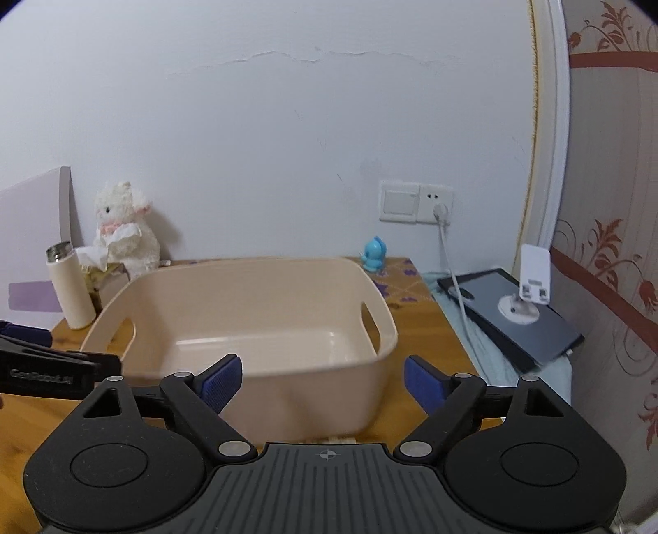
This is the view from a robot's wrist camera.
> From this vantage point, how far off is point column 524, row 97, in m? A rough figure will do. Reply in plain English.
Point column 524, row 97 is at a depth of 0.51 metres.
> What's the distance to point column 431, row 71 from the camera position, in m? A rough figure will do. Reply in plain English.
The range from the camera to point column 431, row 71 is 0.50 metres.
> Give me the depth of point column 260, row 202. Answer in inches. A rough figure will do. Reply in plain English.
The range from the camera to point column 260, row 202 is 25 inches.
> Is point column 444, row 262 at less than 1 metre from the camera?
yes
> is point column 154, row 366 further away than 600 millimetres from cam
no
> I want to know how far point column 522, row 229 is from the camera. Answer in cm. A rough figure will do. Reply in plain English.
The distance from the camera to point column 522, row 229 is 68 centimetres.
